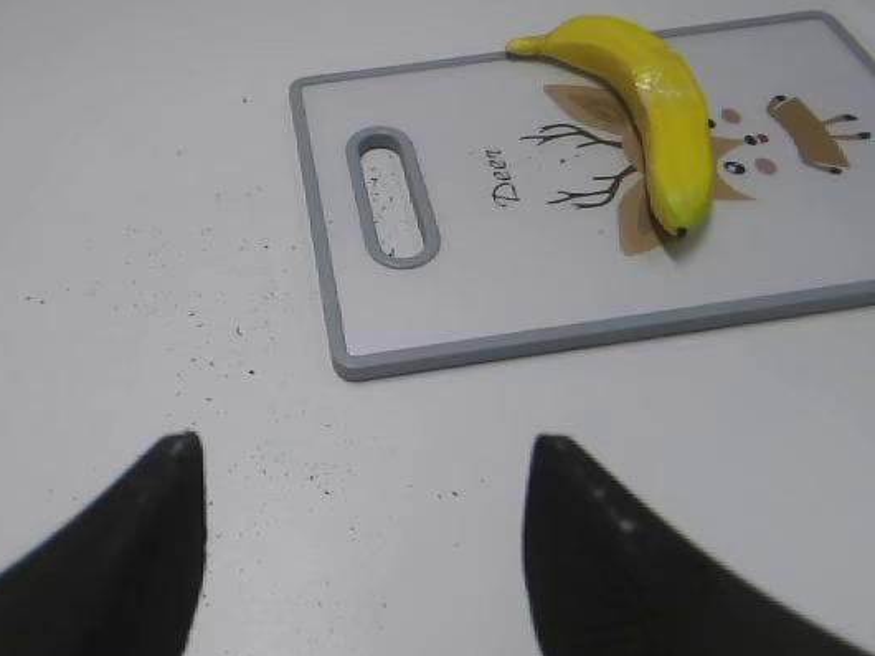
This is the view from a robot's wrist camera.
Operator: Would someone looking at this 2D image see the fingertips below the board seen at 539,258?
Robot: yes
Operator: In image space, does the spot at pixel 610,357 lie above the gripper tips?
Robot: yes
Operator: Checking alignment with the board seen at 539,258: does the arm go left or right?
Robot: right
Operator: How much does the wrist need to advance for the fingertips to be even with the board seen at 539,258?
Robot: approx. 30.9 centimetres
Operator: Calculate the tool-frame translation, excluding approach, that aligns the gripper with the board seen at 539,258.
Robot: right by 9.6 centimetres, down by 6.8 centimetres
